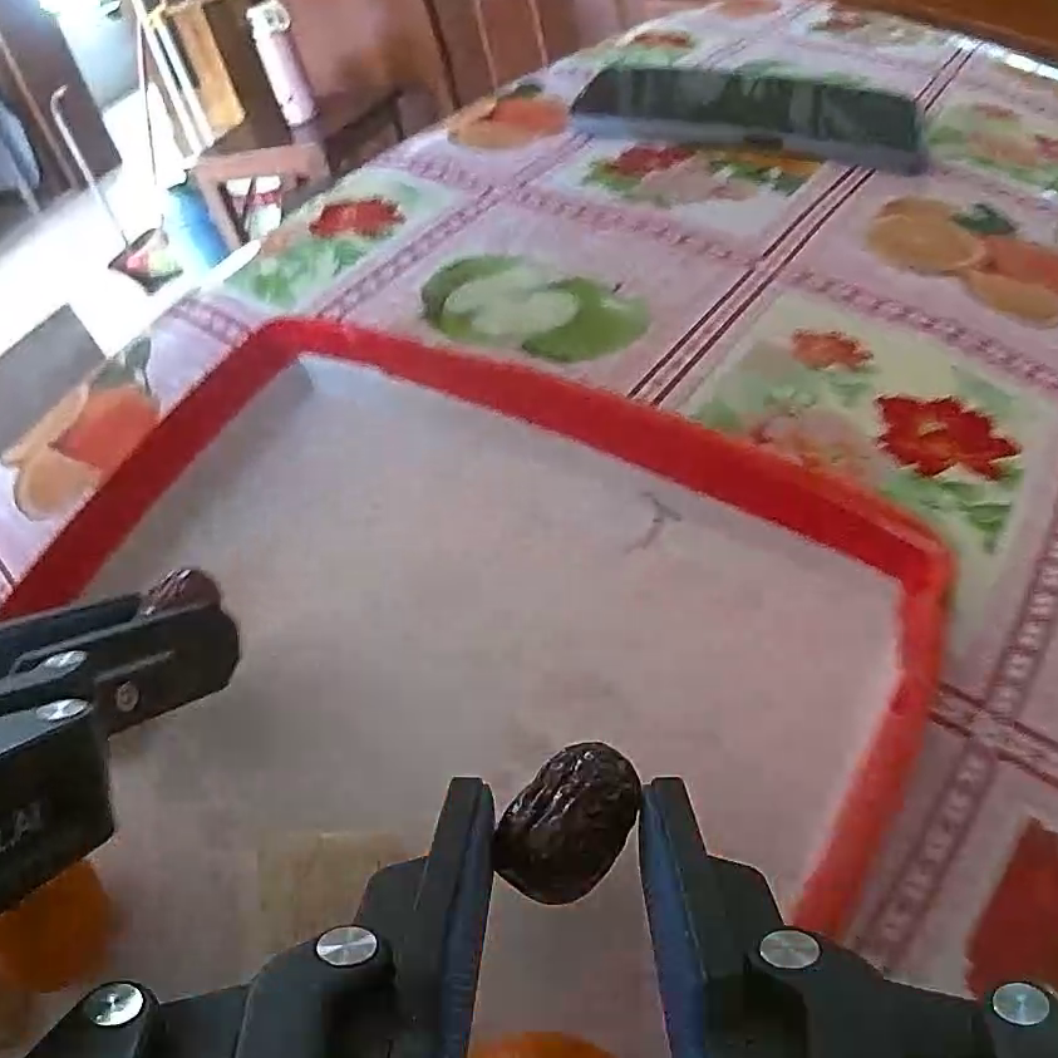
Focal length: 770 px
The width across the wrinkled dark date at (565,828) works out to 0.018 m.
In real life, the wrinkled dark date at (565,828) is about 0.027 m long.
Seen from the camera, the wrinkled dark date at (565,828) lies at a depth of 0.116 m.
